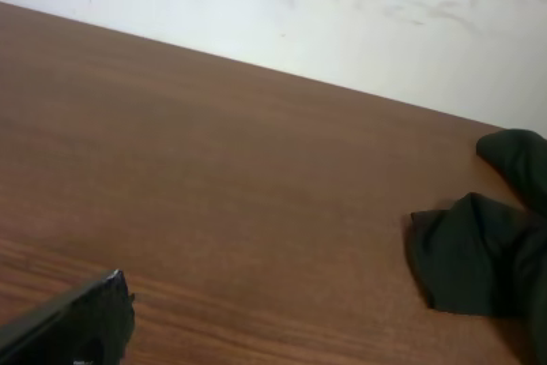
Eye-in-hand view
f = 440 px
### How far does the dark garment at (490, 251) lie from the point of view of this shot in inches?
14.4

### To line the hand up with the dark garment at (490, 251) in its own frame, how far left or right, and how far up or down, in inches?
right 5.0, then down 6.7

